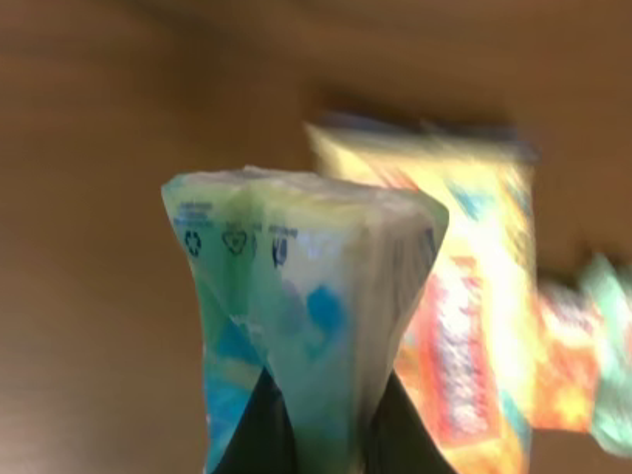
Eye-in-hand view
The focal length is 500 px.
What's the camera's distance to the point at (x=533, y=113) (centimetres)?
approximately 31.8 centimetres
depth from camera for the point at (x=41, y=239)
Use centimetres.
approximately 21.0 centimetres
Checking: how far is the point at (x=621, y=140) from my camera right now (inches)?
approximately 13.9 inches
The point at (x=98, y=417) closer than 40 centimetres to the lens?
yep
